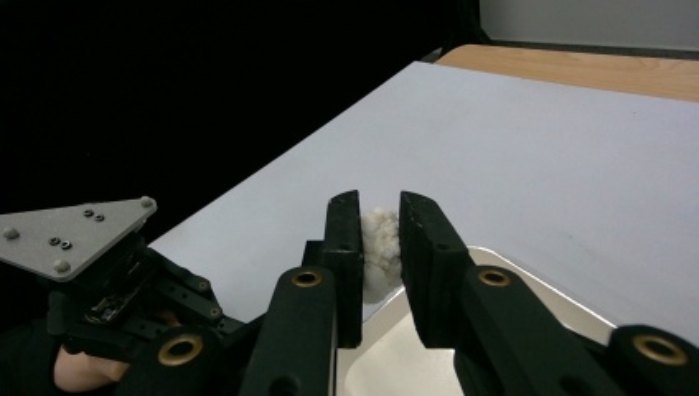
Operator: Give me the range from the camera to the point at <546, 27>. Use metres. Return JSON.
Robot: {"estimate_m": 1.135}
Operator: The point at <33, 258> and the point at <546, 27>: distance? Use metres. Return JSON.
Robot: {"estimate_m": 1.369}
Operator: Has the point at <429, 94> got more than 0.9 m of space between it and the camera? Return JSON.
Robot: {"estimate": false}
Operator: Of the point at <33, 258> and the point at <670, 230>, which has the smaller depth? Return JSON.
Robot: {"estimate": "point at <33, 258>"}
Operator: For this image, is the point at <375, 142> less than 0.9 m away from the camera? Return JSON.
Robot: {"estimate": true}
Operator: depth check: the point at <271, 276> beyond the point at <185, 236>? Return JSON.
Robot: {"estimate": false}
